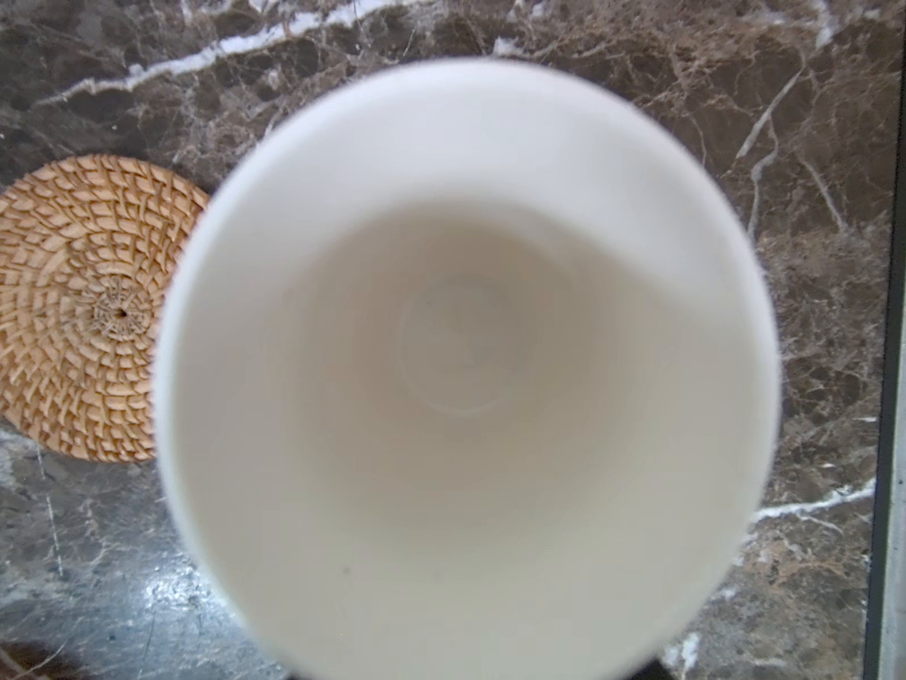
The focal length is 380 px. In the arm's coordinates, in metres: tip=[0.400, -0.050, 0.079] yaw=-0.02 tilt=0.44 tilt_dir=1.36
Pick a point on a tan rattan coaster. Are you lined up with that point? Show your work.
Tan rattan coaster: at (74, 247)
Going straight down, the gripper lands at: (466, 460)
Gap right in the picture ≈ -0.146 m
Gap up in the picture ≈ 0.079 m
Picture right, in the arm's axes = (cos(yaw), sin(yaw)) = (cos(-0.02), sin(-0.02)) = (1.000, -0.020)
Picture up, in the arm's axes = (-sin(yaw), cos(yaw)) = (0.020, 1.000)
Move = gap right × picture right + gap up × picture up = -0.146 × (1.000, -0.020) + 0.079 × (0.020, 1.000) = (-0.144, 0.082) m
Goal = tip + move = (0.400, -0.050) + (-0.144, 0.082) = (0.256, 0.032) m
Distance to move = √((-0.144)² + 0.082²) = 0.166 m
Lined up (within 0.02 m)? 0.166 ≥ 0.02, so no
